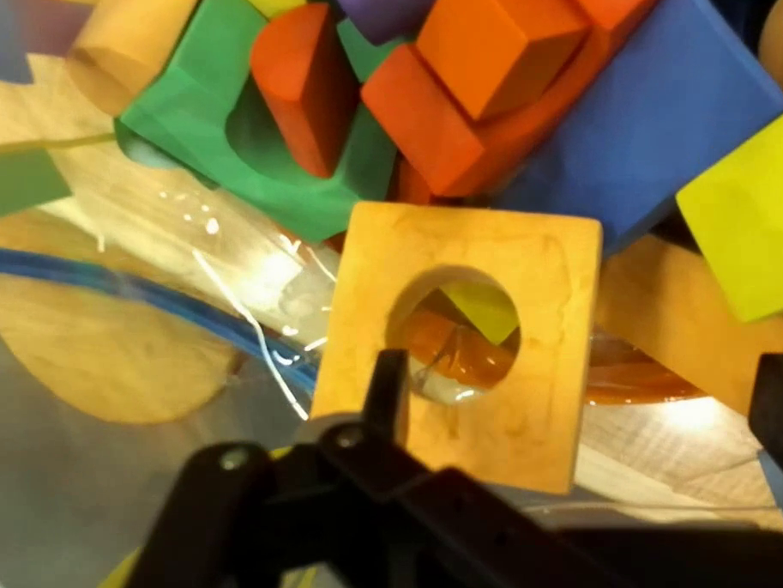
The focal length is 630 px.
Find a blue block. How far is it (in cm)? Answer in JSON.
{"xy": [682, 97], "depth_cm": 14.8}
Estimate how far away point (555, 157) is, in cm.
18.3
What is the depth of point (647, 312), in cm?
20.0
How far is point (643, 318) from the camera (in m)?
0.20
